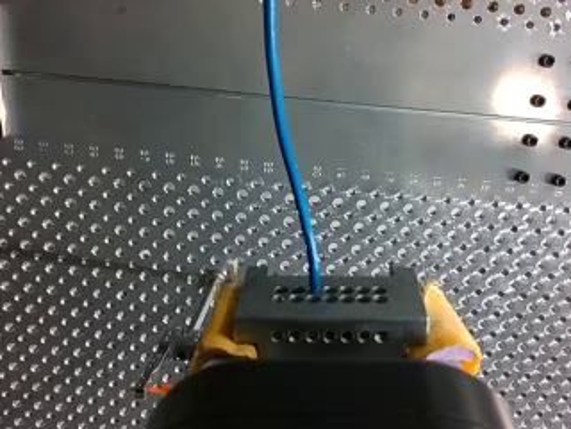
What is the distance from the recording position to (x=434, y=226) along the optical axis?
0.447 meters

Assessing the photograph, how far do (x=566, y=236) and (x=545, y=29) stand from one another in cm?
17.0

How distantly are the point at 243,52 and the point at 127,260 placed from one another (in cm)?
20.0

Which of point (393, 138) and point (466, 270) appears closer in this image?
point (393, 138)

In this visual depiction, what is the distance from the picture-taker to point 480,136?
0.424 metres

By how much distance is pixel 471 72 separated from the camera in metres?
0.410

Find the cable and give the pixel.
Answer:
(289, 152)

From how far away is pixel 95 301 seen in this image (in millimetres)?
484

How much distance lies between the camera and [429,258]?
17.96 inches

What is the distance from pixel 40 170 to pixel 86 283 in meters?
0.102

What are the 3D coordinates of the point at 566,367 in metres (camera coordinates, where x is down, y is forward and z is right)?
(0.141, 0.478, 0.259)

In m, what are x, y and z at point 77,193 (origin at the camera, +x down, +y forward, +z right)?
(-0.017, 0.456, -0.170)

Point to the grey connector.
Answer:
[334,331]

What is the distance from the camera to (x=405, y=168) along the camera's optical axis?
435 millimetres

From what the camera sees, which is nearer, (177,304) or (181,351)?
(181,351)

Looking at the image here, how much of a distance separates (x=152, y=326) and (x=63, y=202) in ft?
0.427

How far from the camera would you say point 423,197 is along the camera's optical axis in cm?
44.4

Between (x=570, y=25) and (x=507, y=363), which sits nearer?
(x=570, y=25)

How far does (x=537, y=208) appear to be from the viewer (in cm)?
43.8
